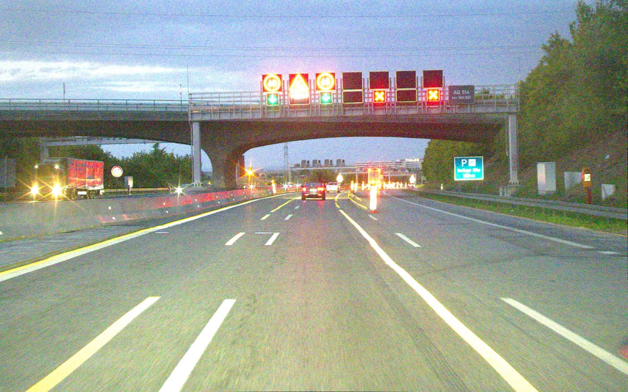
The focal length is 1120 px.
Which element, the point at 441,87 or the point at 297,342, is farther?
the point at 441,87

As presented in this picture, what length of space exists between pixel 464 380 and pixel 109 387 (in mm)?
2676

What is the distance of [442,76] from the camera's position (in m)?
75.3

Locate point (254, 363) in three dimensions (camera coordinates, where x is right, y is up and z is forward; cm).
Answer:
(-47, -141, 926)

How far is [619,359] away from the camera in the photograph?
30.9 ft

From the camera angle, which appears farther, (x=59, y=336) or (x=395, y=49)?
(x=395, y=49)

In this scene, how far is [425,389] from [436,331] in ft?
10.5

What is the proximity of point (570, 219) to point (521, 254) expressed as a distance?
1763cm

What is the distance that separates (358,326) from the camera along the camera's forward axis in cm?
1165

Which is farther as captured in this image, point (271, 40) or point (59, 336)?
point (271, 40)

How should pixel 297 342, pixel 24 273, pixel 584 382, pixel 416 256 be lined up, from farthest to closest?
pixel 416 256
pixel 24 273
pixel 297 342
pixel 584 382

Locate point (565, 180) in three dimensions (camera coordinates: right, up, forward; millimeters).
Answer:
(14525, 677, 64239)

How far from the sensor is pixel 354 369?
9054mm

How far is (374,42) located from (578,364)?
66.9 meters

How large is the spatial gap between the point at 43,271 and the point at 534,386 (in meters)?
11.8

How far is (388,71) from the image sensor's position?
75.4 m

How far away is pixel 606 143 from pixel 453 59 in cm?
1150

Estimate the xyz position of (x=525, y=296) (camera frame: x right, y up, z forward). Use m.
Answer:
(2.81, -1.37, 14.78)

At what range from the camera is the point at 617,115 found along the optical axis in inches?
2862

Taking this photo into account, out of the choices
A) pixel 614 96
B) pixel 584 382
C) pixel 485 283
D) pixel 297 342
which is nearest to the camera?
pixel 584 382

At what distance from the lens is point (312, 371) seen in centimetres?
893

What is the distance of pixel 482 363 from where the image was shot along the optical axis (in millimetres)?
9301

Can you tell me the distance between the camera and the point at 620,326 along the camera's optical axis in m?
11.7
